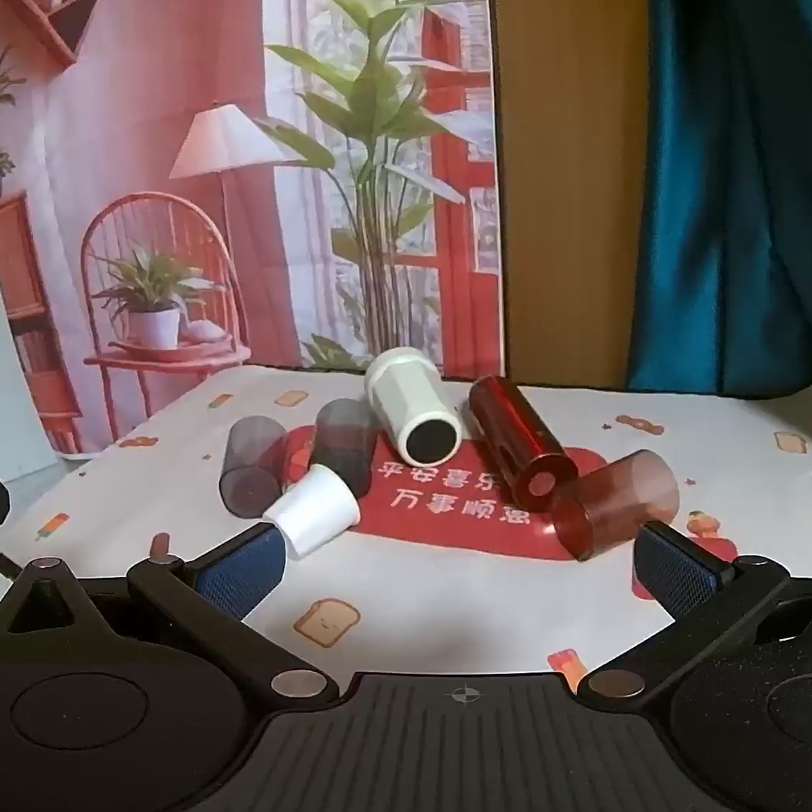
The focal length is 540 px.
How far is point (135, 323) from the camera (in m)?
1.00
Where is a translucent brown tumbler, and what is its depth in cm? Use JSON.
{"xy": [599, 511], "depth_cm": 40.4}
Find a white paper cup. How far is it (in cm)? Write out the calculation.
Location: (317, 507)
Edges: (293, 485), (332, 538)
Apparent span = √((332 − 293)² + (538 − 485)²) = 66 px
Actual span ≈ 5.6 cm
Distance from the camera = focal length × actual span / apparent span = 540 × 5.6 / 66 = 45.8 cm
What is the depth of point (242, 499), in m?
0.48
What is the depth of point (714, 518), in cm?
45.6
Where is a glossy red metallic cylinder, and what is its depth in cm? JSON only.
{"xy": [534, 466], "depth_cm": 47.4}
